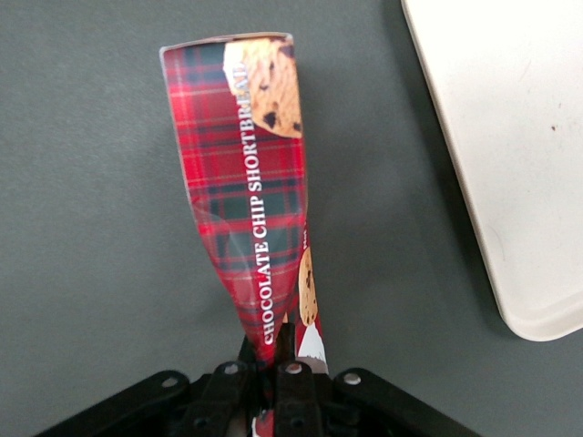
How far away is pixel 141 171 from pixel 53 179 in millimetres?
45

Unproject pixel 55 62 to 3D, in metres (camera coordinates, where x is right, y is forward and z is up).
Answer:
(-0.116, 0.171, 0.078)

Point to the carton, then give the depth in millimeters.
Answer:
[247, 182], 106 millimeters

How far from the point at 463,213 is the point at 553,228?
0.203ft

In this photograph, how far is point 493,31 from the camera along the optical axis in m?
0.192

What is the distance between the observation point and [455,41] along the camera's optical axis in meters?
0.191

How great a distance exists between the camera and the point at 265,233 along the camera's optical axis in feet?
0.366

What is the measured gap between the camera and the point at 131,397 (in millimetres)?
101

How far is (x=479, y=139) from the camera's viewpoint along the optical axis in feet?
0.680

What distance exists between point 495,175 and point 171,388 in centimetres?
20.8

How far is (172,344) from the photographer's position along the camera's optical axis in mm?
213

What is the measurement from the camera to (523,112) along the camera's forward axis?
206mm

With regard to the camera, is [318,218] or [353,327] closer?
[318,218]

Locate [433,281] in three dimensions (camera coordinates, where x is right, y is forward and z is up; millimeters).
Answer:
(91, 230, -38)

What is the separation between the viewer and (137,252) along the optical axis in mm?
198

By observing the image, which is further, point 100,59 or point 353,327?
point 353,327

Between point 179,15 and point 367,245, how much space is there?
0.160m

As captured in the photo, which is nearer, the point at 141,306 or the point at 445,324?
the point at 141,306
